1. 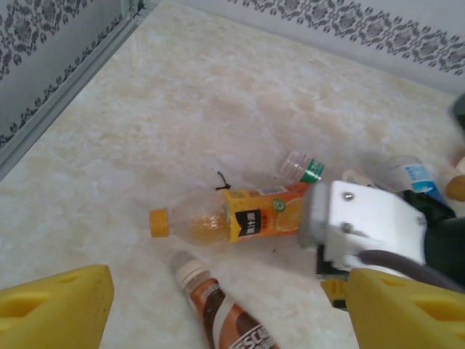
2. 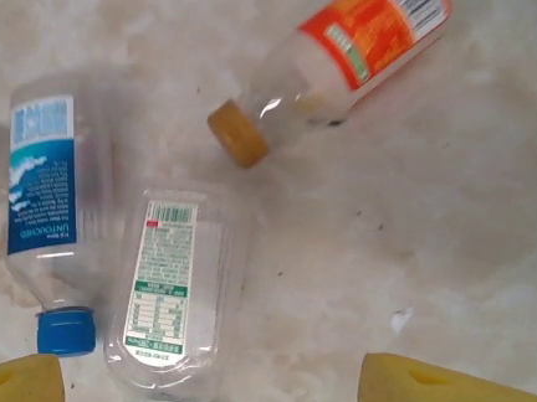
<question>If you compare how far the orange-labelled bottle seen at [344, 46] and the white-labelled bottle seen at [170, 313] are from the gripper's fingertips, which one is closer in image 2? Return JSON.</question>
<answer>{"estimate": "white-labelled bottle"}</answer>
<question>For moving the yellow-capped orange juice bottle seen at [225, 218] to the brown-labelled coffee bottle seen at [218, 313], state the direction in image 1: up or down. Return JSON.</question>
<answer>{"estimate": "down"}</answer>
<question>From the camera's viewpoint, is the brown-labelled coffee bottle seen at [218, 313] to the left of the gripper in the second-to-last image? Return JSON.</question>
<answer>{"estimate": true}</answer>
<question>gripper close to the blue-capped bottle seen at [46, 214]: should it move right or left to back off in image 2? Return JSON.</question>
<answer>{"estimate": "right"}</answer>
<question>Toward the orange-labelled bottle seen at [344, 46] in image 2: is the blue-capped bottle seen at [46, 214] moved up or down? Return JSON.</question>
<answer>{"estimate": "up"}</answer>
